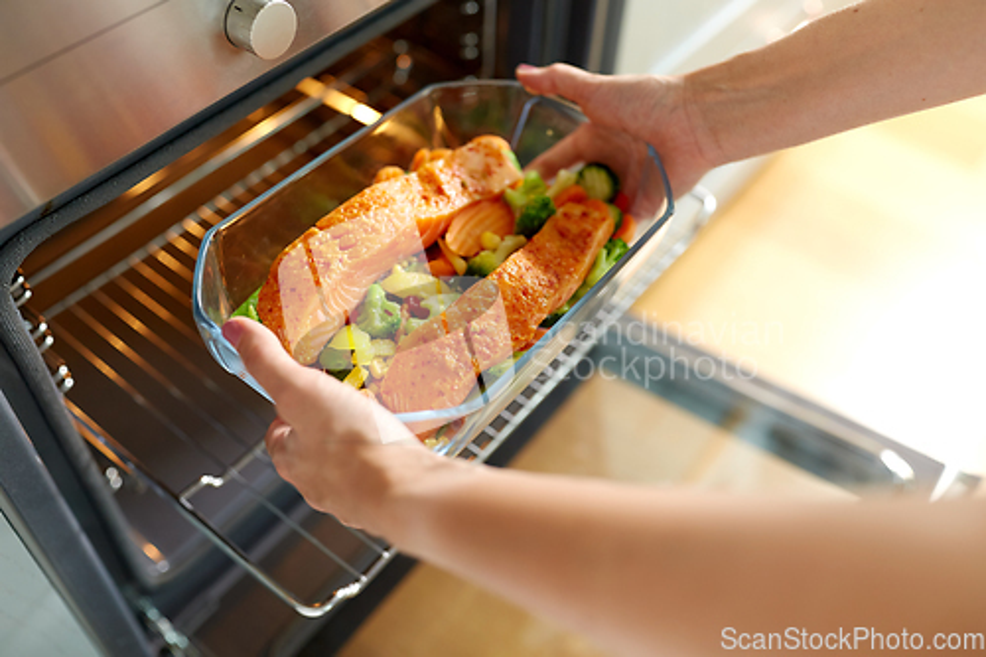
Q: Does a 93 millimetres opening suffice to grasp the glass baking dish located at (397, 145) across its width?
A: nope
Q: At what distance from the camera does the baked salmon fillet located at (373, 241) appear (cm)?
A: Approximately 60.9 centimetres.
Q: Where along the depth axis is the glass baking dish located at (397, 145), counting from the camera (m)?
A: Somewhere near 0.689 metres.
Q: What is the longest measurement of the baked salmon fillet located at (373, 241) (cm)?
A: Looks like 17.8 centimetres.
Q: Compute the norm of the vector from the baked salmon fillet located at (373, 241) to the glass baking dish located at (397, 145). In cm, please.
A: Around 10.8 centimetres, point to point.
